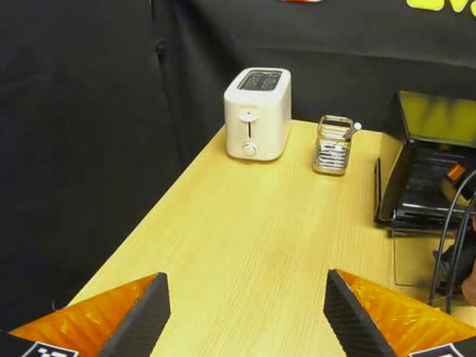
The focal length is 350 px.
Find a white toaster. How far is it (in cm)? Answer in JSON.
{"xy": [257, 90], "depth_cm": 68.5}
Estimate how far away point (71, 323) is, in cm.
9.0
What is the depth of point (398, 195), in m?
0.51
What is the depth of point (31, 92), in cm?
62.6
